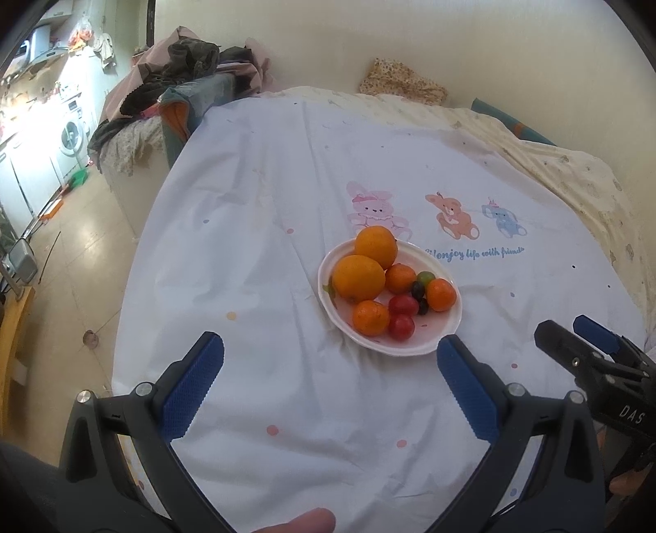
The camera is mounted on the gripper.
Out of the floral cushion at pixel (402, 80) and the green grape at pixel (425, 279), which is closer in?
The green grape.
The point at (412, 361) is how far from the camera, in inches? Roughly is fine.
Approximately 11 inches.
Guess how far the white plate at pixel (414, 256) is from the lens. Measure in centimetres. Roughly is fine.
Approximately 38 centimetres.
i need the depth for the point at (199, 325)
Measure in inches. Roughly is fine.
Approximately 9 inches.
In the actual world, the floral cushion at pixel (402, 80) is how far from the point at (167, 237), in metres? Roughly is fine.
Approximately 1.66 metres.
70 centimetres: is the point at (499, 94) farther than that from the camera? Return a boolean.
True
